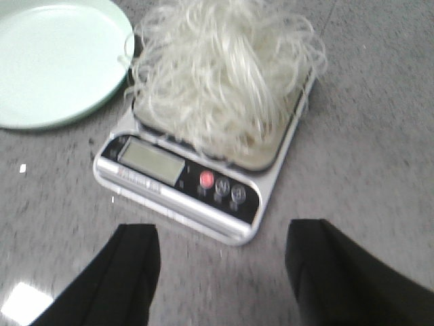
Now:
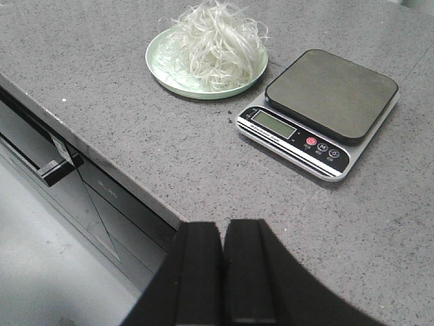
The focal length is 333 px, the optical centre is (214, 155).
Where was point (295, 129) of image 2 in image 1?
[182, 163]
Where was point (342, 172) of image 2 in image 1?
[251, 223]
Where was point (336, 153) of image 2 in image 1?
[242, 195]
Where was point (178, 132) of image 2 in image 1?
[12, 199]
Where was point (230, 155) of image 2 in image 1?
[98, 221]
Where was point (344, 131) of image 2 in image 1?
[248, 159]
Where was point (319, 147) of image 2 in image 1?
[218, 188]
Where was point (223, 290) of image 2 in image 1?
on the gripper
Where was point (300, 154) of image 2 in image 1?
[192, 207]
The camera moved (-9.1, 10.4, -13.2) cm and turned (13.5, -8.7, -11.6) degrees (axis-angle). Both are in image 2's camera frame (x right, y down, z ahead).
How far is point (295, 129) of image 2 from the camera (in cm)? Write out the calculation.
Same point in image 1: (182, 163)
Lens distortion: small
Without the rotation = (182, 163) rotated by (-13.5, 8.7, 11.6) degrees = (223, 241)
Shift in y = 241 − 129 = 112 px
Pixels from centre = 241 − 155 = 86 px
Depth = (focal length × move down − pixels from centre × move ahead) / shift = (333 × 10.4 − 86 × (-13.2)) / 112 = (3463.2 − (-1135.2)) / 112 = 4598.4 / 112 = 41.1 cm
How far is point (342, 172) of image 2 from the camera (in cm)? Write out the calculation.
Same point in image 1: (251, 223)
Lens distortion: small
Without the rotation = (251, 223) rotated by (-13.5, 8.7, 11.6) degrees = (284, 326)
Shift in y = 326 − 172 = 154 px
Pixels from centre = 326 − 155 = 171 px
Depth = (focal length × move down − pixels from centre × move ahead) / shift = (333 × 10.4 − 171 × (-13.2)) / 154 = (3463.2 − (-2257.2)) / 154 = 5720.4 / 154 = 37.1 cm
